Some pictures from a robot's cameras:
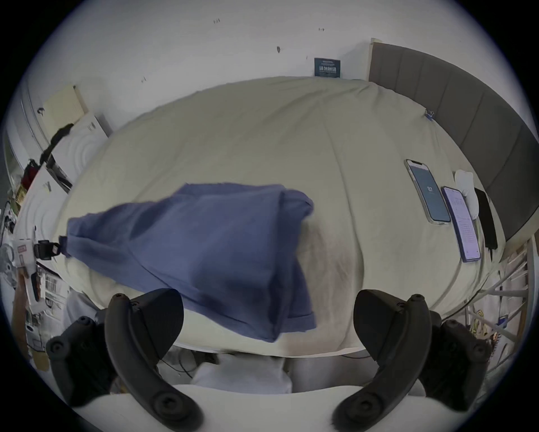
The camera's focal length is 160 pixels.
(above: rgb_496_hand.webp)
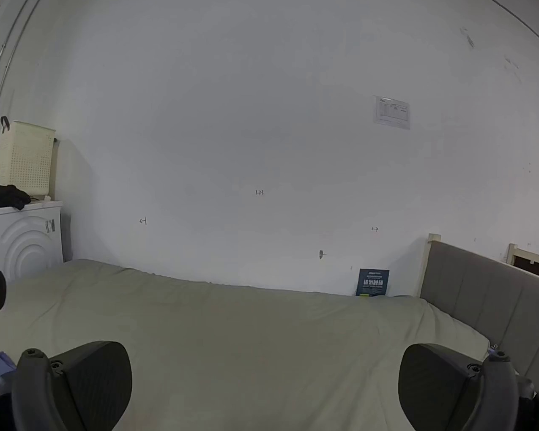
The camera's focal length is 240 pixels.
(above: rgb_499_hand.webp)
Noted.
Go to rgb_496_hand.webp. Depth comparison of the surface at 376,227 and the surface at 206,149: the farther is the surface at 206,149.
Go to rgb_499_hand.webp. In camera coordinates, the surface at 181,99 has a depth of 120 cm.
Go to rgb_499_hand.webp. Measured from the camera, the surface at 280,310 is 91 cm away.
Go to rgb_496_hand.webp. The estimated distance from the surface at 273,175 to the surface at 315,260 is 14 cm.
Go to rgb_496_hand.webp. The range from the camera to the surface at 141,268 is 20 cm.
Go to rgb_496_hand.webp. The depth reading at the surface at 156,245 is 20 cm.
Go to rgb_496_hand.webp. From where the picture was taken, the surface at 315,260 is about 17 cm away.
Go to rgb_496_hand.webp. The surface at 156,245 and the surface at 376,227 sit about 31 cm from each other.
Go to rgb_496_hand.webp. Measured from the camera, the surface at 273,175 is 25 cm away.
